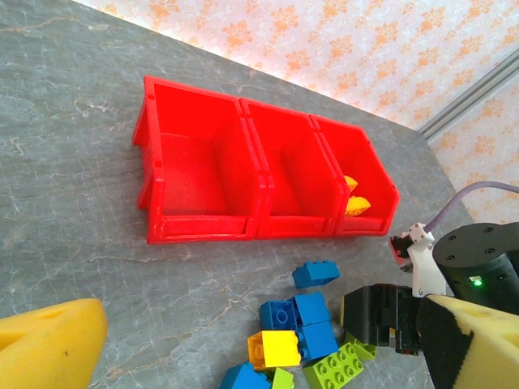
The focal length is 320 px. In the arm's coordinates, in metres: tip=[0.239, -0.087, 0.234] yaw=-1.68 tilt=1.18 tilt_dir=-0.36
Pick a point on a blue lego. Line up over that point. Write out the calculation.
Blue lego: at (314, 273)
Going straight down, the gripper lands: below the picture
Gap right in the picture ≈ 0.185 m
Gap up in the picture ≈ 0.129 m
Picture right, in the arm's axes = (cos(yaw), sin(yaw)) = (cos(-1.68), sin(-1.68)) = (-0.109, -0.994)
Picture up, in the arm's axes = (-sin(yaw), cos(yaw)) = (0.994, -0.109)
Move = gap right · picture right + gap up · picture up = 0.185 · (-0.109, -0.994) + 0.129 · (0.994, -0.109) = (0.108, -0.198) m
Target = tip + move = (0.239, -0.087) + (0.108, -0.198) = (0.347, -0.285) m
Distance to move = √(0.108² + (-0.198)²) = 0.226 m
Lined up already (within 0.02 m)? 0.226 ≥ 0.02, so no
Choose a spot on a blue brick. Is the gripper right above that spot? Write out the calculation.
Blue brick: at (238, 374)
Going straight down, the gripper lands: below the picture
Gap right in the picture ≈ 0.091 m
Gap up in the picture ≈ 0.016 m
Picture right, in the arm's axes = (cos(yaw), sin(yaw)) = (cos(-1.68), sin(-1.68)) = (-0.109, -0.994)
Picture up, in the arm's axes = (-sin(yaw), cos(yaw)) = (0.994, -0.109)
Move = gap right · picture right + gap up · picture up = 0.091 · (-0.109, -0.994) + 0.016 · (0.994, -0.109) = (0.006, -0.092) m
Target = tip + move = (0.239, -0.087) + (0.006, -0.092) = (0.245, -0.179) m
Distance to move = √(0.006² + (-0.092)²) = 0.092 m
Lined up (within 0.02 m)? 0.092 ≥ 0.02, so no
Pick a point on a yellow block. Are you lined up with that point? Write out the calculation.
Yellow block: at (272, 348)
Going straight down, the gripper lands: below the picture
Gap right in the picture ≈ 0.126 m
Gap up in the picture ≈ 0.041 m
Picture right, in the arm's axes = (cos(yaw), sin(yaw)) = (cos(-1.68), sin(-1.68)) = (-0.109, -0.994)
Picture up, in the arm's axes = (-sin(yaw), cos(yaw)) = (0.994, -0.109)
Move = gap right · picture right + gap up · picture up = 0.126 · (-0.109, -0.994) + 0.041 · (0.994, -0.109) = (0.027, -0.130) m
Target = tip + move = (0.239, -0.087) + (0.027, -0.130) = (0.266, -0.217) m
Distance to move = √(0.027² + (-0.130)²) = 0.133 m
Lined up (within 0.02 m)? 0.133 ≥ 0.02, so no
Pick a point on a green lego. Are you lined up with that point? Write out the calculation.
Green lego: at (330, 373)
Going straight down, the gripper lands: below the picture
Gap right in the picture ≈ 0.202 m
Gap up in the picture ≈ 0.027 m
Picture right, in the arm's axes = (cos(yaw), sin(yaw)) = (cos(-1.68), sin(-1.68)) = (-0.109, -0.994)
Picture up, in the arm's axes = (-sin(yaw), cos(yaw)) = (0.994, -0.109)
Move = gap right · picture right + gap up · picture up = 0.202 · (-0.109, -0.994) + 0.027 · (0.994, -0.109) = (0.005, -0.204) m
Target = tip + move = (0.239, -0.087) + (0.005, -0.204) = (0.244, -0.291) m
Distance to move = √(0.005² + (-0.204)²) = 0.204 m
Lined up (within 0.02 m)? 0.204 ≥ 0.02, so no
